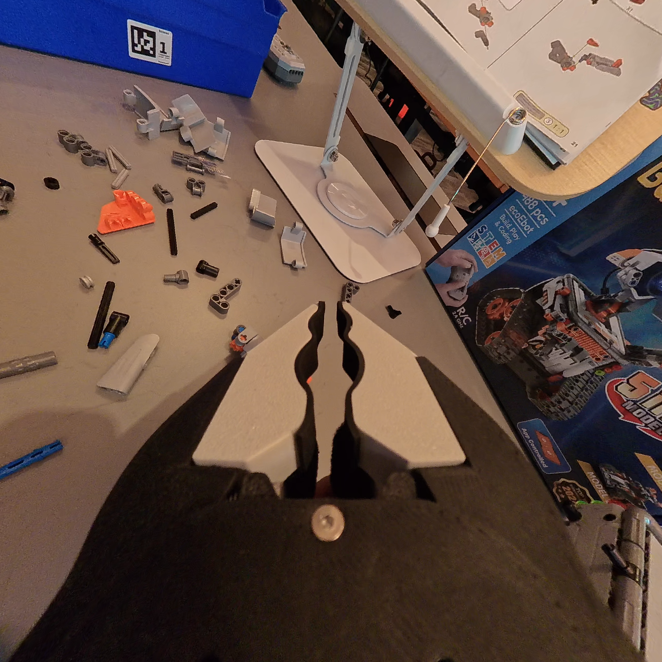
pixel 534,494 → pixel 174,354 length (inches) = 7.6
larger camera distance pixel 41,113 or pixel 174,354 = pixel 41,113
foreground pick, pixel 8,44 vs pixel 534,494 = pixel 534,494
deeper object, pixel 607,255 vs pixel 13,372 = pixel 607,255
